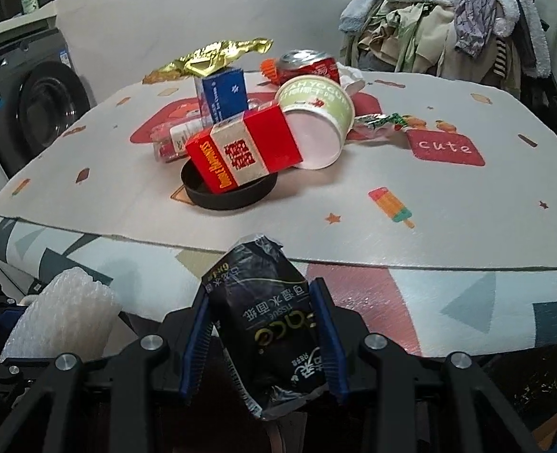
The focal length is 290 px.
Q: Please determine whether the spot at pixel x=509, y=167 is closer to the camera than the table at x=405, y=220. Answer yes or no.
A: no
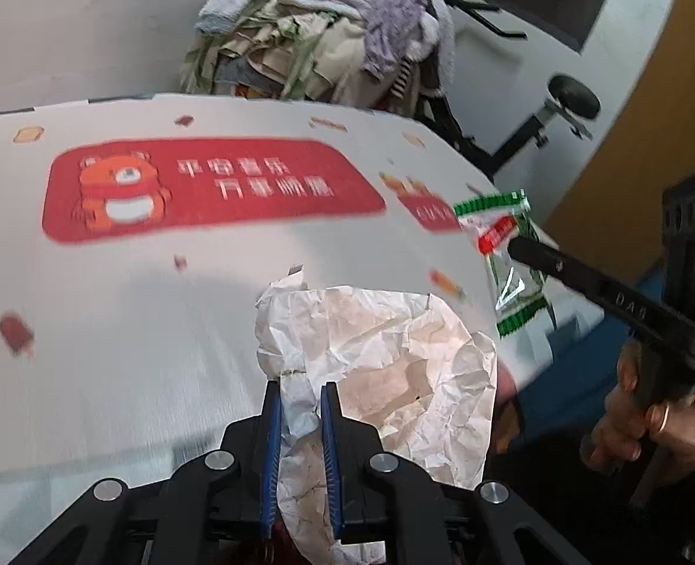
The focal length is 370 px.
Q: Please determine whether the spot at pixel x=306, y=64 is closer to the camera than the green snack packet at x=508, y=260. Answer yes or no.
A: no
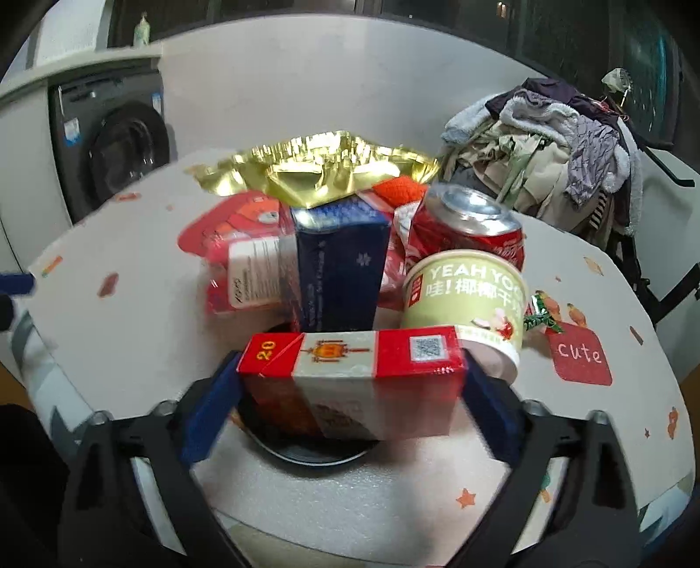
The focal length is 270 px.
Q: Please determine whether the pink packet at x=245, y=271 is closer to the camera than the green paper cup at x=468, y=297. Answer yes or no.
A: no
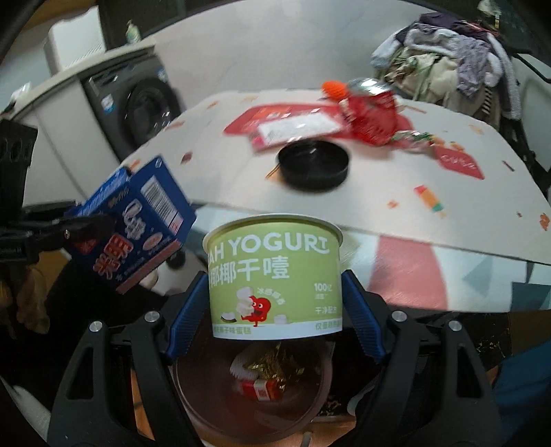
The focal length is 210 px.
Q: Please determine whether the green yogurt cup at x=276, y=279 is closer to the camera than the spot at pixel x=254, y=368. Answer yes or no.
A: yes
